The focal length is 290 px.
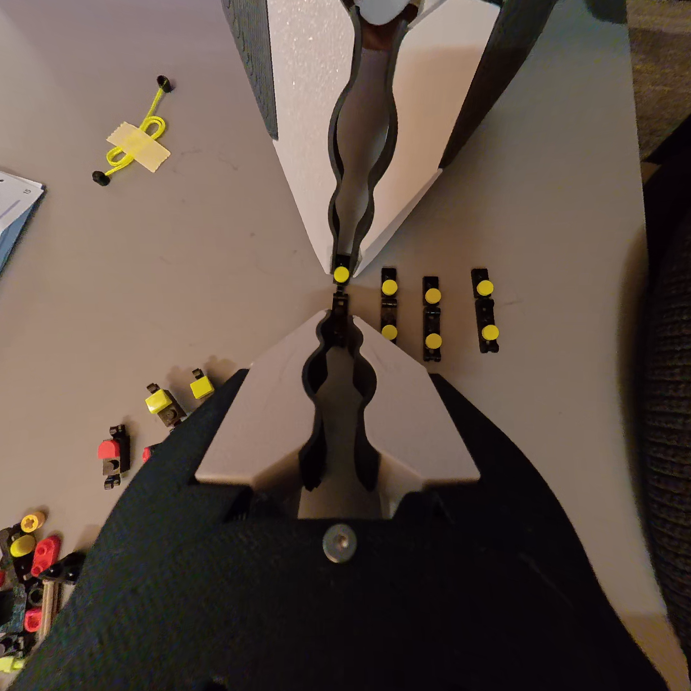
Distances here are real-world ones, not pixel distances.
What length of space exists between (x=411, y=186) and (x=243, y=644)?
13.3 centimetres

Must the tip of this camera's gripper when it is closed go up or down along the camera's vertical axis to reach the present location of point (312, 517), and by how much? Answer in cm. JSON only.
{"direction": "down", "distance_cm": 9.9}

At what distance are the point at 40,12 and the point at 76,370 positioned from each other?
223 millimetres

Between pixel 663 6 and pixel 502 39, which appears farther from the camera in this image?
pixel 663 6

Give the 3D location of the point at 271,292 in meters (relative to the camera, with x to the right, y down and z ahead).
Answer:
(-0.040, -0.029, 0.157)

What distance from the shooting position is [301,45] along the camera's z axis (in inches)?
3.37

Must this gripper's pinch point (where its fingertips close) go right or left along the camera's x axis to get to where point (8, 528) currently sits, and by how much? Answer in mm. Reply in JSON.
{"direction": "left", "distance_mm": 151}

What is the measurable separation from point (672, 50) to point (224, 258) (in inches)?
72.86

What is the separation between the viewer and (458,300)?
160 millimetres

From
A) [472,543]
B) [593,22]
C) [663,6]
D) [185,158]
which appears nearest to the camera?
[472,543]

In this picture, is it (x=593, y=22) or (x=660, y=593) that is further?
(x=593, y=22)

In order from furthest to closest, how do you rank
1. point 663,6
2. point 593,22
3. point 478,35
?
point 663,6 > point 593,22 > point 478,35

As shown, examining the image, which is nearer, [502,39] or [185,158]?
[502,39]

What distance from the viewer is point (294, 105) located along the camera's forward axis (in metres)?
0.10

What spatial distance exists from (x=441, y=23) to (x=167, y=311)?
0.521 ft

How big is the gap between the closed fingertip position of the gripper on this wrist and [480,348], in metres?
0.07

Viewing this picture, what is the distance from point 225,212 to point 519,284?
0.557 feet

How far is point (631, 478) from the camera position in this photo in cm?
14.8

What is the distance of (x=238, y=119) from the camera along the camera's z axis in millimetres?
172

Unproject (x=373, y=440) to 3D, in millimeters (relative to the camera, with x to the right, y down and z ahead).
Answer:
(7, 24, 73)

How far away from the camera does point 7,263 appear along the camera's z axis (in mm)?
154

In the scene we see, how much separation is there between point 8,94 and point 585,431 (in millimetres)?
373

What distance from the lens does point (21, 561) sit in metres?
0.13

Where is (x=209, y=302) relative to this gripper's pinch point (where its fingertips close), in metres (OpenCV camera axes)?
(-0.073, -0.009, 0.003)

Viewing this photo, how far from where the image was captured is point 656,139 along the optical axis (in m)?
0.99

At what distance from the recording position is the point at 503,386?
0.15 meters

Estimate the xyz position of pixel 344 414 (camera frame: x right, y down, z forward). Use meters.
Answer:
(0.000, 0.036, 0.149)
